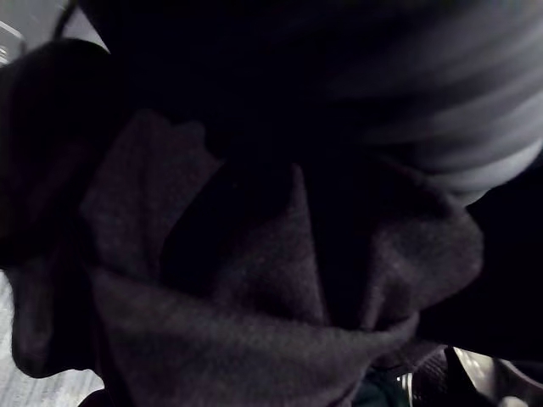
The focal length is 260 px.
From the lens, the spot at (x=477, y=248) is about 6.2 cm away.
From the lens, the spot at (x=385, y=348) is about 6.2 cm away.
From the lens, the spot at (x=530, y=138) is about 5.9 cm away.
